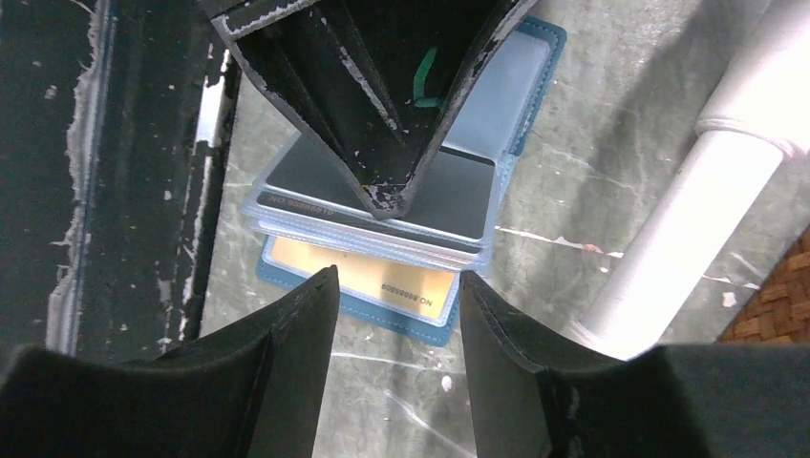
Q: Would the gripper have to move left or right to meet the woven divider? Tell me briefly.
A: To reach the woven divider, the hand has to go right.
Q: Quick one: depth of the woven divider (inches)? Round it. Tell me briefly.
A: Measured from the camera, the woven divider is 7 in away.
